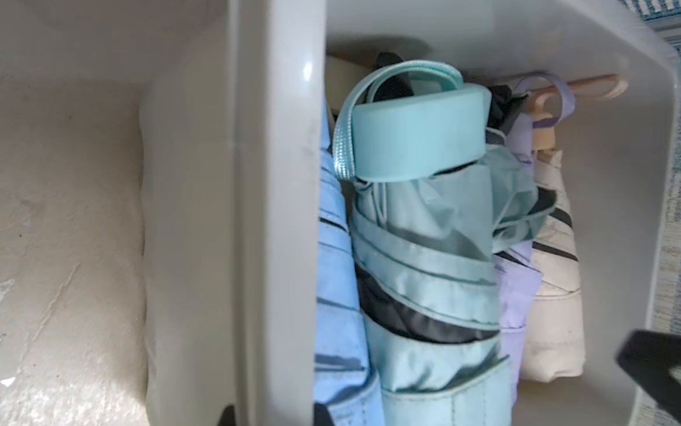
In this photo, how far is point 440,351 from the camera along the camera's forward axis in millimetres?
145

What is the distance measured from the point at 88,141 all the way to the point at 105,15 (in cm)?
5.4

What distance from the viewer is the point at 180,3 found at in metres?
0.182

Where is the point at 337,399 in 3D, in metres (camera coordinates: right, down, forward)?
(-0.002, 0.051, 0.115)

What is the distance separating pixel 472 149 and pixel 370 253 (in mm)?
52

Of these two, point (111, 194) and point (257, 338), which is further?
point (111, 194)

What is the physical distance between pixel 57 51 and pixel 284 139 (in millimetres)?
147

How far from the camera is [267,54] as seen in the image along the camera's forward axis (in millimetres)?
60

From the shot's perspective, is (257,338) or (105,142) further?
(105,142)

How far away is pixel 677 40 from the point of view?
0.696m

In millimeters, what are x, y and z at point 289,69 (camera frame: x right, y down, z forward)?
(-9, -22, 62)

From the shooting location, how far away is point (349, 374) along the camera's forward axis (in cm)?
11.9

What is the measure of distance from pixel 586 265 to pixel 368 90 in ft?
0.710

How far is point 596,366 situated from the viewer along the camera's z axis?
0.942 ft

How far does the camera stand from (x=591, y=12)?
0.143 metres

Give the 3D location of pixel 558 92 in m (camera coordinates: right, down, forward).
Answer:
(0.115, -0.061, 0.230)

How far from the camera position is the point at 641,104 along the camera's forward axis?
0.259 m

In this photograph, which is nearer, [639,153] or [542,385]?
[639,153]

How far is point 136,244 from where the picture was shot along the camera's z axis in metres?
0.178

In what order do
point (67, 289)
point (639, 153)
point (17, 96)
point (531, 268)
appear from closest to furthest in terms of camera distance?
point (17, 96), point (67, 289), point (531, 268), point (639, 153)

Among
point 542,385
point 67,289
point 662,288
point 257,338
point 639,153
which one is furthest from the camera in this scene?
point 662,288

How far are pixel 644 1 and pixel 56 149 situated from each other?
829 millimetres

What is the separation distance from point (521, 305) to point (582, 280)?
82 millimetres
